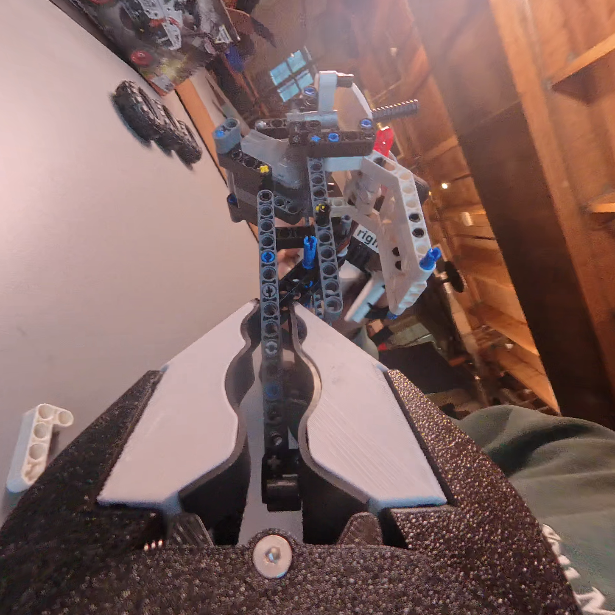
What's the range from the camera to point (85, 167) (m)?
Looks like 0.250 m.
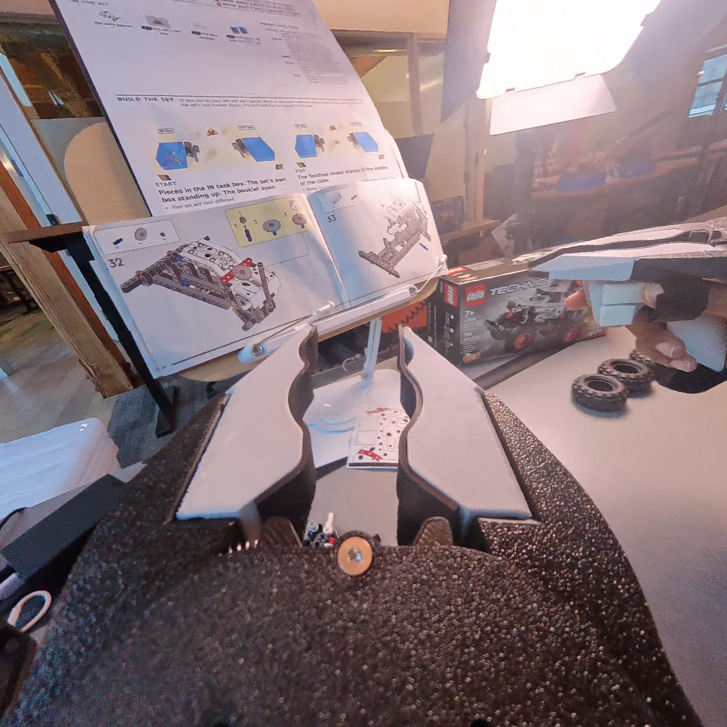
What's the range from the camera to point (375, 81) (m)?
Looks like 3.719 m.
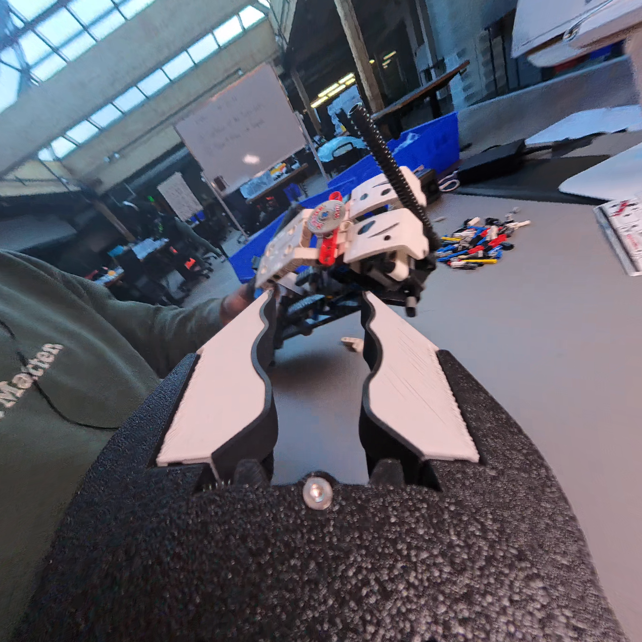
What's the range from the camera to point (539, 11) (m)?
Looks like 0.291 m.
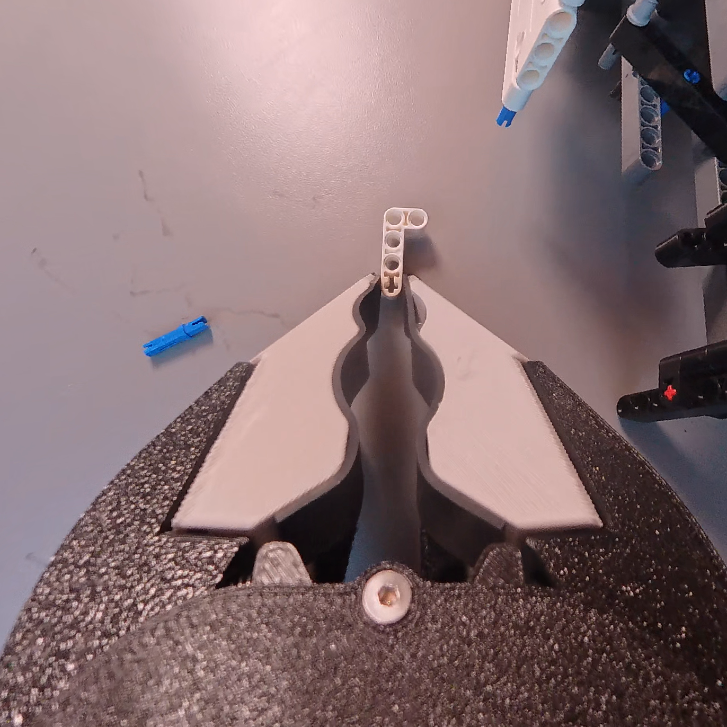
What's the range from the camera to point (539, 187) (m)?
Looks like 0.150 m.
